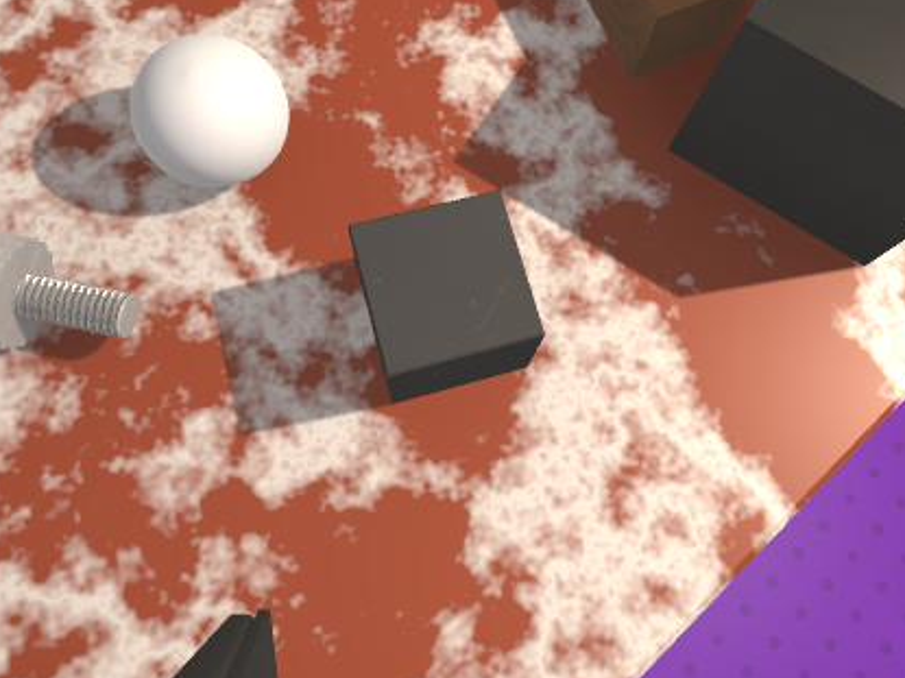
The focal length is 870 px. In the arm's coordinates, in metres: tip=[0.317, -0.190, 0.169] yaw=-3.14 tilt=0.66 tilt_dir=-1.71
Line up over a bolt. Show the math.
Bolt: at (25, 295)
Going straight down, the gripper lands at: (528, 618)
Gap right in the image ≈ -0.108 m
Gap up in the image ≈ 0.061 m
Image right, in the arm's axes = (cos(yaw), sin(yaw)) = (cos(-3.14), sin(-3.14)) = (-1.000, -0.002)
Image up, in the arm's axes = (-sin(yaw), cos(yaw)) = (0.002, -1.000)
Move = gap right · image right + gap up · image up = -0.108 · (-1.000, -0.002) + 0.061 · (0.002, -1.000) = (0.108, -0.061) m
Target = tip + move = (0.317, -0.190) + (0.108, -0.061) = (0.425, -0.251) m
Length of the move = √(0.108² + (-0.061)²) = 0.124 m
Lined up already (within 0.02 m)? 0.124 ≥ 0.02, so no
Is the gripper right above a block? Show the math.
Block: at (890, 55)
Going straight down, the gripper lands at: (528, 618)
Gap right in the image ≈ 0.061 m
Gap up in the image ≈ 0.107 m
Image right, in the arm's axes = (cos(yaw), sin(yaw)) = (cos(-3.14), sin(-3.14)) = (-1.000, -0.002)
Image up, in the arm's axes = (-sin(yaw), cos(yaw)) = (0.002, -1.000)
Move = gap right · image right + gap up · image up = 0.061 · (-1.000, -0.002) + 0.107 · (0.002, -1.000) = (-0.061, -0.107) m
Target = tip + move = (0.317, -0.190) + (-0.061, -0.107) = (0.256, -0.297) m
Length of the move = √((-0.061)² + (-0.107)²) = 0.123 m
Lined up (within 0.02 m)? 0.123 ≥ 0.02, so no
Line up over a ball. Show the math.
Ball: at (210, 110)
Going straight down, the gripper lands at: (528, 618)
Gap right in the image ≈ -0.072 m
Gap up in the image ≈ 0.099 m
Image right, in the arm's axes = (cos(yaw), sin(yaw)) = (cos(-3.14), sin(-3.14)) = (-1.000, -0.002)
Image up, in the arm's axes = (-sin(yaw), cos(yaw)) = (0.002, -1.000)
Move = gap right · image right + gap up · image up = -0.072 · (-1.000, -0.002) + 0.099 · (0.002, -1.000) = (0.072, -0.099) m
Target = tip + move = (0.317, -0.190) + (0.072, -0.099) = (0.389, -0.289) m
Length of the move = √(0.072² + (-0.099)²) = 0.122 m
Lined up already (within 0.02 m)? 0.122 ≥ 0.02, so no
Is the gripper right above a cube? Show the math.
Cube: at (445, 295)
Going straight down, the gripper lands at: (528, 618)
Gap right in the image ≈ -0.022 m
Gap up in the image ≈ 0.061 m
Image right, in the arm's axes = (cos(yaw), sin(yaw)) = (cos(-3.14), sin(-3.14)) = (-1.000, -0.002)
Image up, in the arm's axes = (-sin(yaw), cos(yaw)) = (0.002, -1.000)
Move = gap right · image right + gap up · image up = -0.022 · (-1.000, -0.002) + 0.061 · (0.002, -1.000) = (0.022, -0.061) m
Target = tip + move = (0.317, -0.190) + (0.022, -0.061) = (0.339, -0.251) m
Length of the move = √(0.022² + (-0.061)²) = 0.065 m
Lined up (within 0.02 m)? 0.065 ≥ 0.02, so no
